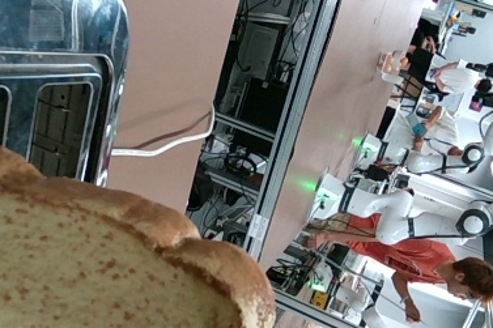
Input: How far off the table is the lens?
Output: It's 33.6 centimetres up.
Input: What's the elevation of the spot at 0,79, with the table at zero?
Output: Its height is 18.1 centimetres.
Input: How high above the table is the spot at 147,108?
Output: It's 0.0 centimetres up.
